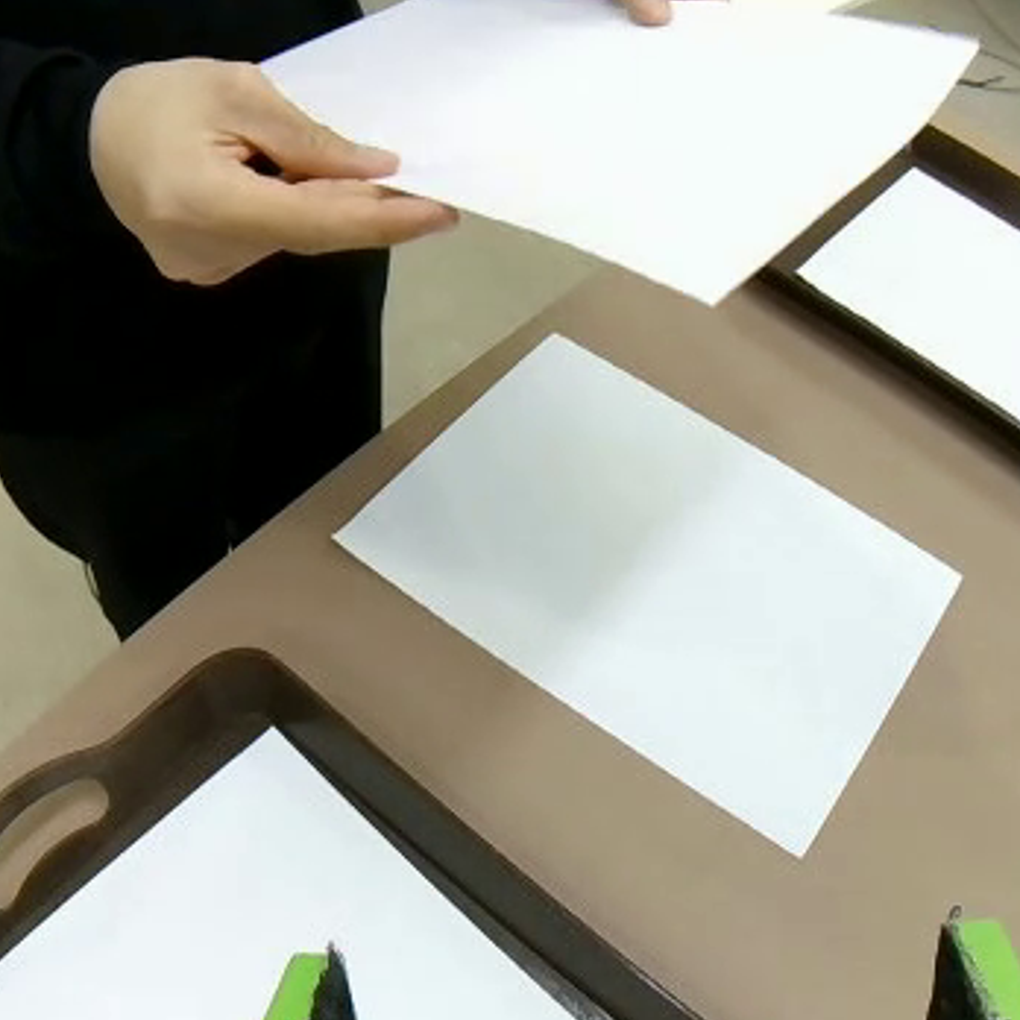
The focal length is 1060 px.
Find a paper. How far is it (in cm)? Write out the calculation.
Position in the image: (701, 602)
Edge pixels: (446, 431), (882, 718)
Size in the image = sqrt((882 - 446)**2 + (718 - 431)**2) = 522 px
Physical size ~ 29.6 cm
Depth = focal length * physical size / size in the image = 1060 * 29.6 / 522 = 60.1 cm
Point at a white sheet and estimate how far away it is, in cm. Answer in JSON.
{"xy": [930, 268], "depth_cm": 73.3}
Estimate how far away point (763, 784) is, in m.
0.521
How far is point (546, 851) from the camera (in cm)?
49.3
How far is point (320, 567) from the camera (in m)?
0.555
